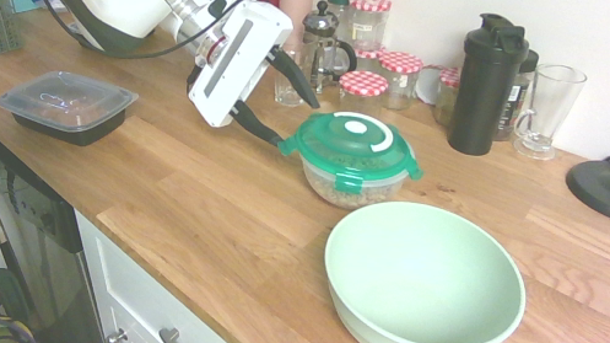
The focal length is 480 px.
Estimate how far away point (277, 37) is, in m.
0.65
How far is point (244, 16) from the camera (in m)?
0.66
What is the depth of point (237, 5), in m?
0.65
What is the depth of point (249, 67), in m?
0.67
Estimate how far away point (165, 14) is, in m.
0.65
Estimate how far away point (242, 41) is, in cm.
66.8
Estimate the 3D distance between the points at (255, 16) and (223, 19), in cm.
5.0
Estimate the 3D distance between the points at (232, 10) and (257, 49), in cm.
6.3
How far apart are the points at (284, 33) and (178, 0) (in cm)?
15.1
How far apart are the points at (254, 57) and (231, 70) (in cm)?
4.6
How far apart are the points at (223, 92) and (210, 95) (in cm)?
2.7
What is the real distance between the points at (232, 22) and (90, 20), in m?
0.19
